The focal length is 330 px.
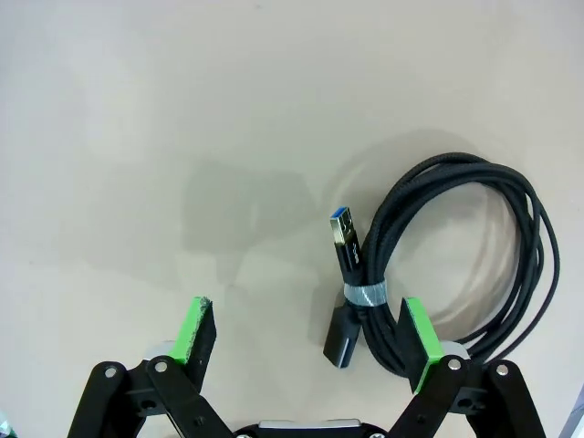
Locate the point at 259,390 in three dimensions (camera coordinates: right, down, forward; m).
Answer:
(-0.021, 0.100, 0.181)

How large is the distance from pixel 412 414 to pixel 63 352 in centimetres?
20.5

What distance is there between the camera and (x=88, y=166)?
0.15 metres

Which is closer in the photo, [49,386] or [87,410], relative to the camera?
[87,410]

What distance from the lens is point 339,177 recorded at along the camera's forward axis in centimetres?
16.0

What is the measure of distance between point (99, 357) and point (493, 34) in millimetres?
314

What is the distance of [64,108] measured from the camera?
139 millimetres

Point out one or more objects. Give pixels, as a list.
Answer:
- cable (456,256)

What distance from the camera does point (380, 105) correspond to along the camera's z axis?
15.5 centimetres

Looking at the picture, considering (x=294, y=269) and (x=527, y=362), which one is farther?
(x=527, y=362)

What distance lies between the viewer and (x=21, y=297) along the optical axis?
155 mm

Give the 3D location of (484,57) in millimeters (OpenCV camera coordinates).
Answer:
(112, -98, 154)

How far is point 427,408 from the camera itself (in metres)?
0.07

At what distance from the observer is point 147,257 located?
15.9 centimetres

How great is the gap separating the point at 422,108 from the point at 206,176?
11.7cm

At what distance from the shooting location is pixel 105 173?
14.8 cm

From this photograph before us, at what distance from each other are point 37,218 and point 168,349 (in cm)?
12.3
